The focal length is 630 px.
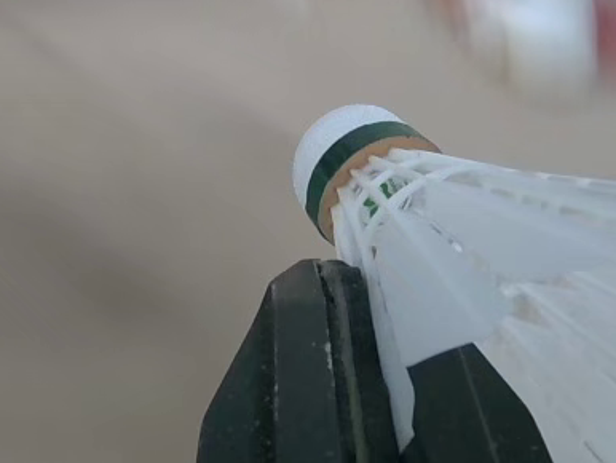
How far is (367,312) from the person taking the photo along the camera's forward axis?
74 millimetres

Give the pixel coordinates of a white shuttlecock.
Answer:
[527, 302]

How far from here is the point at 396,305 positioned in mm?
74

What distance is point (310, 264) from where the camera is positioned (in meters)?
0.081

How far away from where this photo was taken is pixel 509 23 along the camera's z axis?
1.096 feet

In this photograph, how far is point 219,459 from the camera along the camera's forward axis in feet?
0.201

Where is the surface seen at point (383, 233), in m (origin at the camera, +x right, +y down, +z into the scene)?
(0.010, 0.000, 0.086)

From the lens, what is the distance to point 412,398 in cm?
6.3

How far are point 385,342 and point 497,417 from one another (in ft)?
0.045

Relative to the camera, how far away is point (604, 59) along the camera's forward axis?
340 mm

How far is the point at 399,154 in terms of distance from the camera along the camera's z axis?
102 mm

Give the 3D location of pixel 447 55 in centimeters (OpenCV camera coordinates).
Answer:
(7.1, -9.0, 32.2)
